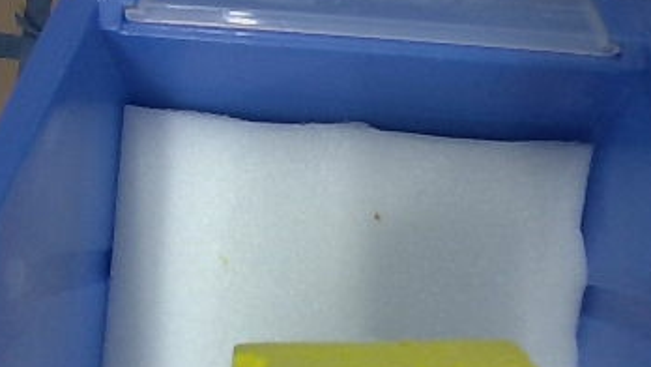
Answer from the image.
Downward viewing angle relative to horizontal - 88 deg
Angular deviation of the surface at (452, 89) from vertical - 26 deg
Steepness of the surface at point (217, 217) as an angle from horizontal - 1 deg
